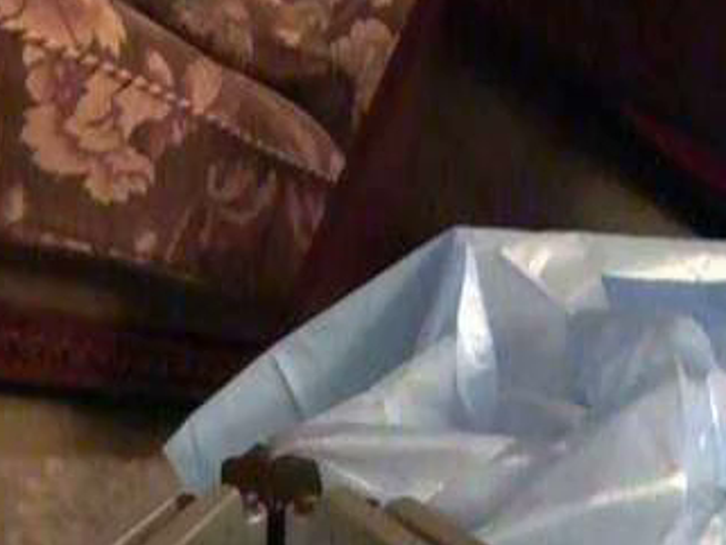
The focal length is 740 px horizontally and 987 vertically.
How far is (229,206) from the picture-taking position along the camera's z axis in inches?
39.52

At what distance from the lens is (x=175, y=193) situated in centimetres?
91.9

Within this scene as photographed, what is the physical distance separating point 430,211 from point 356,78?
69.0cm

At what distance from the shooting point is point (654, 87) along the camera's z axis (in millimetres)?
564

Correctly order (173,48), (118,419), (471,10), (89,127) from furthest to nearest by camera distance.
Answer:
(118,419) → (173,48) → (89,127) → (471,10)

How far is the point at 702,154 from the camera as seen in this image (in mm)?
543

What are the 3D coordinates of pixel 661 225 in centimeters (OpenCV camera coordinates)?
(20.6, -2.6, 56.5)

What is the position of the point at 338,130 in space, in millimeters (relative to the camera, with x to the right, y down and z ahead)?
(-48, -188, 1299)

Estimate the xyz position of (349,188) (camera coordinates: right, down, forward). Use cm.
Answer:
(-1.5, -5.9, 70.2)

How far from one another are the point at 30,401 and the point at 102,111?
0.401m

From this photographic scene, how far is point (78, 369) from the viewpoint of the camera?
100.6 cm

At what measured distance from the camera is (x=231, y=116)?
986mm

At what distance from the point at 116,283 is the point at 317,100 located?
1.486 ft

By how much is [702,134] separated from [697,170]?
0.019 metres

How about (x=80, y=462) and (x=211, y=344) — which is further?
(x=211, y=344)

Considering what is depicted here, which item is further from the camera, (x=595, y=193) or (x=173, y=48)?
(x=173, y=48)

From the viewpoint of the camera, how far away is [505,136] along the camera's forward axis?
638 mm

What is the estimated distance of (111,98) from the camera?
814 mm

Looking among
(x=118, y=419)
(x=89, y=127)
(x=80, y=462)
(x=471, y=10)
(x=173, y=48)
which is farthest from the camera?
(x=118, y=419)

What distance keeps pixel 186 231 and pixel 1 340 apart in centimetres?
26.6

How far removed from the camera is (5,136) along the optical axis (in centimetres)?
72.2

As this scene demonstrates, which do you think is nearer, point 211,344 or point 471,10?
point 471,10

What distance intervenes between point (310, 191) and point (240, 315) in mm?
180
